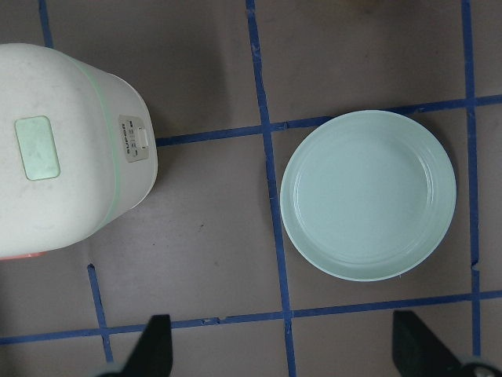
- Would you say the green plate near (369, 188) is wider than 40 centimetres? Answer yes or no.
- No
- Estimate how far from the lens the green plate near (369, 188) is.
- 17 inches
